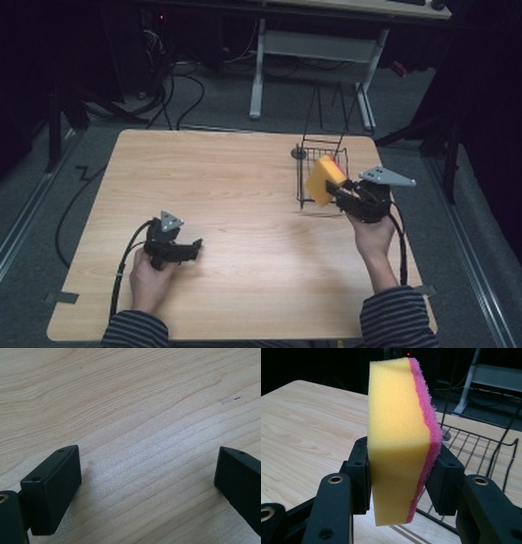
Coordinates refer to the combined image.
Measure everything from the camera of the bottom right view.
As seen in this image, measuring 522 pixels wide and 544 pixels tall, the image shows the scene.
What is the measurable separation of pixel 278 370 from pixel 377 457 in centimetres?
128.1

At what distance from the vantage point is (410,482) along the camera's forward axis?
89 millimetres

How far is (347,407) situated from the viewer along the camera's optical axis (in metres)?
0.476

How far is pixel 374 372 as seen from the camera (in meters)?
0.099

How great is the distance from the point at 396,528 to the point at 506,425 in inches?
61.63

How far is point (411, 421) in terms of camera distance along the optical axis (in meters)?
0.077

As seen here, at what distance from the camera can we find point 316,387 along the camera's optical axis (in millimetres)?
573

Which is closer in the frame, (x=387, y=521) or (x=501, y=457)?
(x=387, y=521)

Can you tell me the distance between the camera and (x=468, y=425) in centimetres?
40.2

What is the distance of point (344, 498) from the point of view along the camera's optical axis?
0.060 m

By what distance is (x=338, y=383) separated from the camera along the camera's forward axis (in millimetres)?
1528

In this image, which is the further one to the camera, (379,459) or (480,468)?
(480,468)

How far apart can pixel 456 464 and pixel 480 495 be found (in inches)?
0.67

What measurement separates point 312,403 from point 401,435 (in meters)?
0.500

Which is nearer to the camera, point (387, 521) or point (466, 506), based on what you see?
point (466, 506)

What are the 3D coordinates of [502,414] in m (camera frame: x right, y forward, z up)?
(0.965, 1.578, 0.273)

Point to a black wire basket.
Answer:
(482,448)

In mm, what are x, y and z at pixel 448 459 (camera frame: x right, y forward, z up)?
(26, 81, -6)
